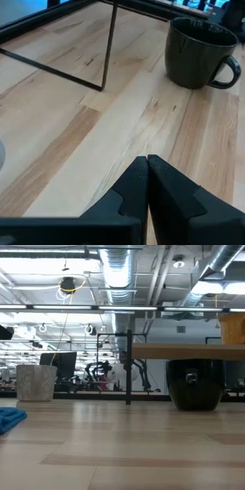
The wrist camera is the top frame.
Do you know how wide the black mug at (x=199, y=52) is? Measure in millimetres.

102 millimetres

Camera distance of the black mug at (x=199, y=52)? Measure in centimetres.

37.6 centimetres

